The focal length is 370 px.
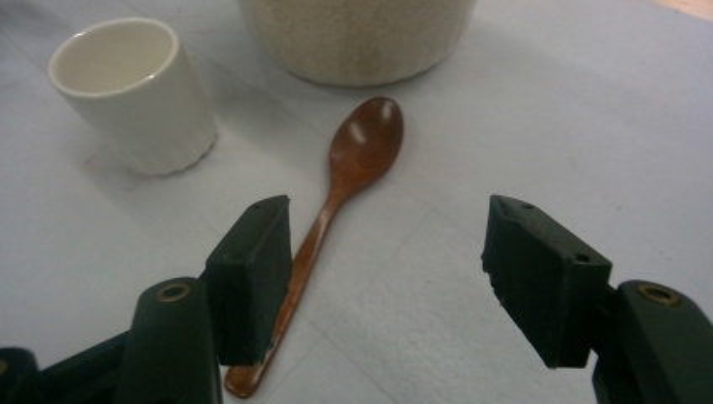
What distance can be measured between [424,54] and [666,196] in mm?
168

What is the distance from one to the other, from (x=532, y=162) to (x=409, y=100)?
9.2cm

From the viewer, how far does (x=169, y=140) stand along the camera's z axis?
0.203 m

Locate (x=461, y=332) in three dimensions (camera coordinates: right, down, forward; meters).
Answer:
(0.051, 0.064, 0.177)

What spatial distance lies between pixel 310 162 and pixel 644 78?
0.252 meters

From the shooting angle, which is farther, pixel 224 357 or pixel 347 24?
pixel 347 24

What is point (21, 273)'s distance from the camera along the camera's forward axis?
0.641 ft

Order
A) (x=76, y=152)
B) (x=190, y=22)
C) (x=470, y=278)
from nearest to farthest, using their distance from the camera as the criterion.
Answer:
(x=470, y=278) < (x=76, y=152) < (x=190, y=22)

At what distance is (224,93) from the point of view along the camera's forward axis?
266 millimetres

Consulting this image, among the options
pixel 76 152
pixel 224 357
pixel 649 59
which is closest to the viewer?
pixel 224 357

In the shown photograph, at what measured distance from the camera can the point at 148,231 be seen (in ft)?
0.682

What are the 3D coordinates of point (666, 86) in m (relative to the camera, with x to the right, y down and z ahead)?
(0.224, -0.083, 0.261)

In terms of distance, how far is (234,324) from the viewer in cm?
7.2

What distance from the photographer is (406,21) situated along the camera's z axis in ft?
0.672

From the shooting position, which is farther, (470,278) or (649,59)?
(649,59)

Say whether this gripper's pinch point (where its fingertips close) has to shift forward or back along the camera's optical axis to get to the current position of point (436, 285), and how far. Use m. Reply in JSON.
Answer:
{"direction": "forward", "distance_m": 0.077}

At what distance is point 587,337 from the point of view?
0.234 feet

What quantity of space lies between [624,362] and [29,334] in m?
0.240

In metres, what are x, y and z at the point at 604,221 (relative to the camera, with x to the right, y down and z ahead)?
(0.142, 0.011, 0.207)

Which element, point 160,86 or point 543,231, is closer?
point 543,231

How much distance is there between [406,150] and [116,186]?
0.598 ft

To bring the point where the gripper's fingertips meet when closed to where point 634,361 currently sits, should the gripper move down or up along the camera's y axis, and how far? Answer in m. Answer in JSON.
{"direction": "down", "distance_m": 0.018}

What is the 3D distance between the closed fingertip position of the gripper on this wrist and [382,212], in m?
0.100

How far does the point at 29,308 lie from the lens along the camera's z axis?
0.185 m

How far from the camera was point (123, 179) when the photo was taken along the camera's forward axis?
0.746 ft

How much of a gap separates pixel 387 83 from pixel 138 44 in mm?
153

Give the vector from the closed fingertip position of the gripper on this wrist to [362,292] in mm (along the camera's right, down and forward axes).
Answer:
(-5, 40, 76)
